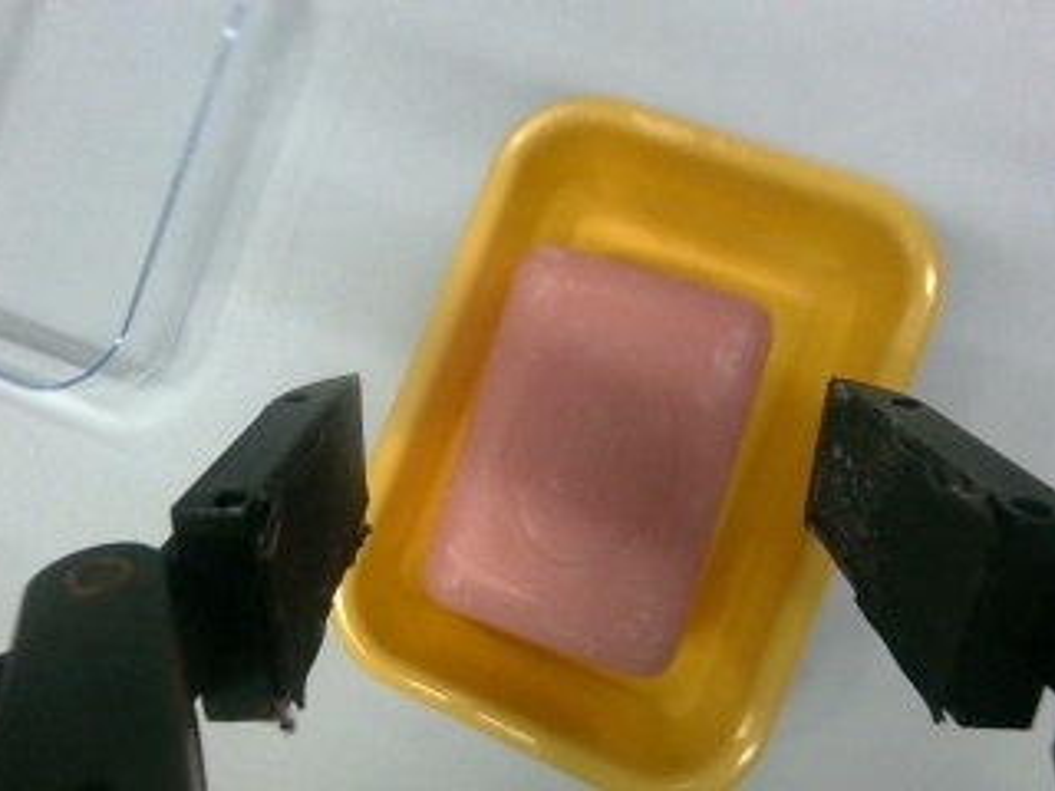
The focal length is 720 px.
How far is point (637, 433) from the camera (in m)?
0.136
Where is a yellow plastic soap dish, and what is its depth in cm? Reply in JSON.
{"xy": [628, 186], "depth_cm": 16.1}
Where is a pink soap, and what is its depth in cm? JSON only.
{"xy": [628, 354], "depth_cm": 13.8}
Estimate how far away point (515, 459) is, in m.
0.139
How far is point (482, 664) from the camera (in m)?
0.153
